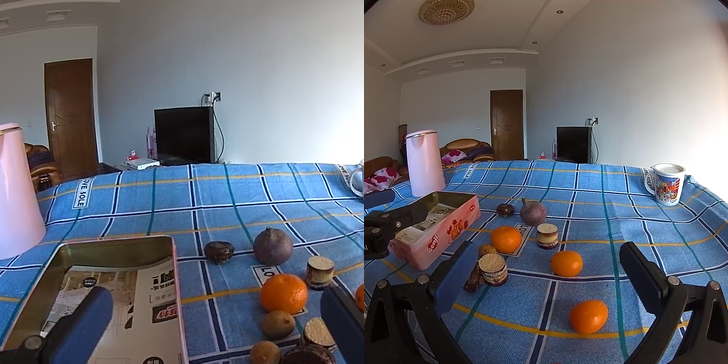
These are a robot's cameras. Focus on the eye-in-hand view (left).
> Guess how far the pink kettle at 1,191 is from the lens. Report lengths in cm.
About 29 centimetres from the camera.
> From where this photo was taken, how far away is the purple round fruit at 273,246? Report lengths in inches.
That's 12 inches.
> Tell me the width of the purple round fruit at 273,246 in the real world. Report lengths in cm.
Around 5 centimetres, I'd say.
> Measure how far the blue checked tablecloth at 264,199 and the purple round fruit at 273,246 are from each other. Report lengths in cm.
Looks like 22 centimetres.
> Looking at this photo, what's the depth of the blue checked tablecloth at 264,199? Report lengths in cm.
Somewhere near 50 centimetres.
